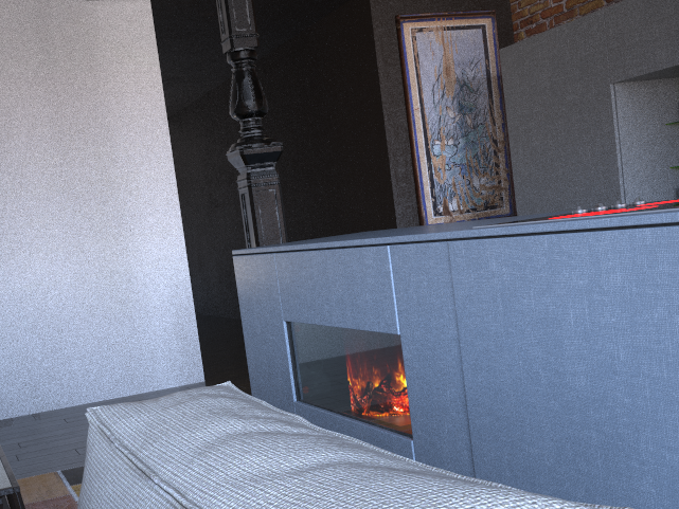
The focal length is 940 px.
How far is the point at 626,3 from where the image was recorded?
16.1 ft

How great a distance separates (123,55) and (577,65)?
2662mm

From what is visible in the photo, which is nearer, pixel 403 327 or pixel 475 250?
pixel 475 250

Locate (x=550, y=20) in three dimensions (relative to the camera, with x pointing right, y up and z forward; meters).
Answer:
(1.41, 1.57, 6.57)

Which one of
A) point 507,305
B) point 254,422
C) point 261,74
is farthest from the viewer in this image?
point 261,74

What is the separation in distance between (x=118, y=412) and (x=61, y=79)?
4.55 meters

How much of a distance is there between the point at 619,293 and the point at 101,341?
173 inches

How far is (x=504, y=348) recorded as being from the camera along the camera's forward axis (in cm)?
213

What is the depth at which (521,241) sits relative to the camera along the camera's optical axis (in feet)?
6.64

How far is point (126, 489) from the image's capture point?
1153mm

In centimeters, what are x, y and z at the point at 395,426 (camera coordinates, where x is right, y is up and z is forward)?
(16, -50, 271)

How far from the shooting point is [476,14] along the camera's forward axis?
676cm

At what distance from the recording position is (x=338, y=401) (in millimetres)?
3069

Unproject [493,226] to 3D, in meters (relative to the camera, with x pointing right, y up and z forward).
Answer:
(0.35, 0.06, 2.18)

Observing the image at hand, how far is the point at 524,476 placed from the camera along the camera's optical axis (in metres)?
2.12

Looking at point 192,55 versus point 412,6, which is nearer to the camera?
point 412,6

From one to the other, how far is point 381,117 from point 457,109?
0.55 m

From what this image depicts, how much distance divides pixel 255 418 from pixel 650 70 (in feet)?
13.4

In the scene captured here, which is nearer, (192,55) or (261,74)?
(192,55)

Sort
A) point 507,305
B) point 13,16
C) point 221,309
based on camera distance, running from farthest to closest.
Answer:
point 221,309, point 13,16, point 507,305

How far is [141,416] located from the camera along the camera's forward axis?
54.5 inches

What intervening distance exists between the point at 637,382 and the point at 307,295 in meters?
1.54

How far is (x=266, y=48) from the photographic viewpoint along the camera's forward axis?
801 centimetres
